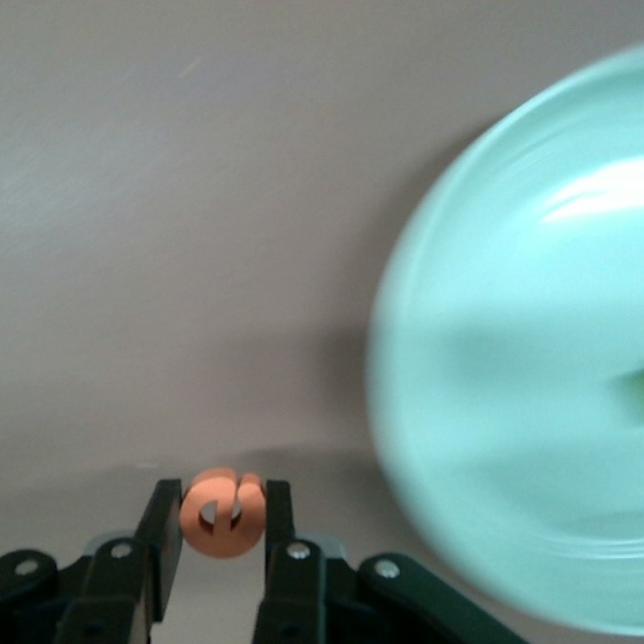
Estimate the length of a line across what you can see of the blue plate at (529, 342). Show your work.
Real size: about 17.5 cm
Edge pixels: (527, 103), (527, 609)
Size in the image = 609 - 103 = 506 px
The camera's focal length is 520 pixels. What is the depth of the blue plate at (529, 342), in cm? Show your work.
Depth = focal length * real size / size in the image = 520 * 17.5 / 506 = 18.0 cm
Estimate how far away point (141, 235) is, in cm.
19.6
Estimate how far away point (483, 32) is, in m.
0.185
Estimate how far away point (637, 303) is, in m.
0.189
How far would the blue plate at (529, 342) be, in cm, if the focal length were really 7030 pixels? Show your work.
Depth = focal length * real size / size in the image = 7030 * 17.5 / 506 = 243.1 cm
